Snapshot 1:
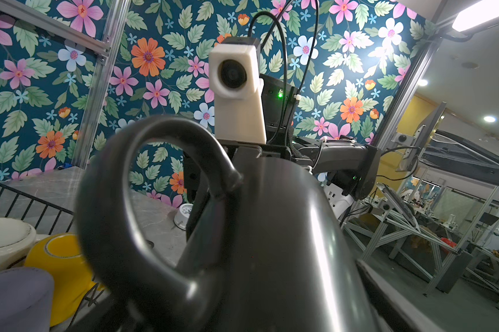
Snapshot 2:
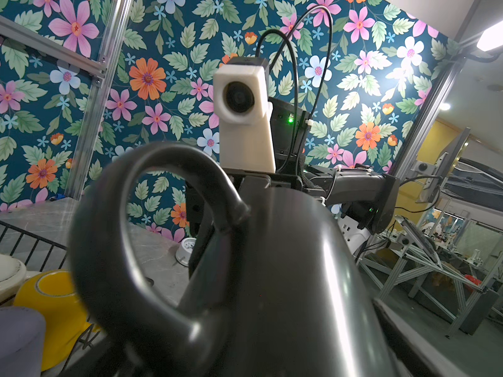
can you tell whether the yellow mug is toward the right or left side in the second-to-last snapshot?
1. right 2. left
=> 2
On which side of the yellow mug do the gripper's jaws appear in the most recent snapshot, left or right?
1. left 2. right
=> 2
